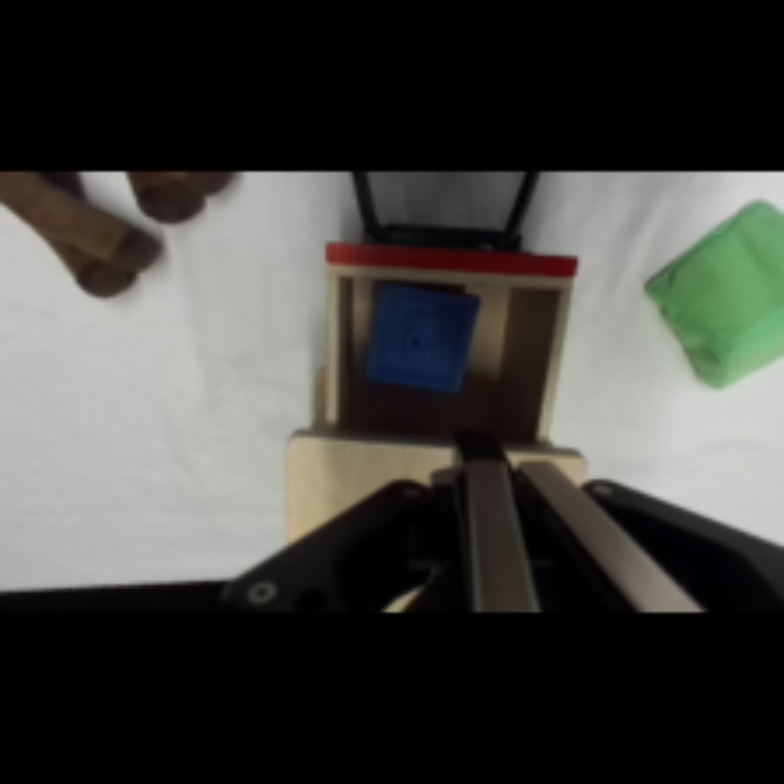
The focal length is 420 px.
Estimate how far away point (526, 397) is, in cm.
24.5
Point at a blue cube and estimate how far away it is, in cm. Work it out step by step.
Location: (421, 337)
Opposite edges: (375, 331), (472, 346)
Size in pixels = sqrt((472 - 375)^2 + (346 - 331)^2) = 98 px
Physical size: about 5.5 cm
Distance from the camera = focal length * physical size / size in pixels = 420 * 5.5 / 98 = 23.6 cm
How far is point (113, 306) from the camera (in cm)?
29.0
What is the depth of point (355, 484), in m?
0.219
